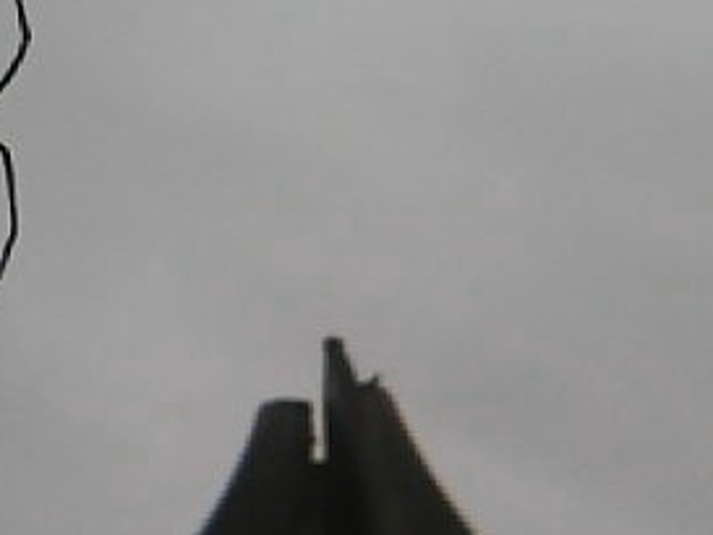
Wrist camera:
Prompt: I want to know how far the surface at (x=184, y=116) is from the camera. Answer in centimeters. Reply in plain English.
Response: The image puts the surface at (x=184, y=116) at a depth of 41.0 cm.

Prompt: The surface at (x=581, y=395): less than 59 cm from camera? (yes/no)
Response: Yes.

Prompt: Camera-to-surface at (x=364, y=335) range? Answer in centimeters. Reply in plain English.
Response: The surface at (x=364, y=335) lies at roughly 39.2 cm from the camera.

Prompt: Tell me the distance from the viewpoint to the surface at (x=518, y=411). Answer in centimeters. Reply in plain English.
Response: Relative to the camera, the surface at (x=518, y=411) sits at a depth of 37.5 cm.

Prompt: quick q: the surface at (x=701, y=418) farther from cam than the surface at (x=90, y=272)? (yes/no)
Response: No.

Prompt: Calculate the distance from the surface at (x=581, y=395) to the surface at (x=701, y=418). Answer in centimeters. Reply in plain English.
Response: Taking depth into account, the surface at (x=581, y=395) and the surface at (x=701, y=418) are 3.2 cm apart.

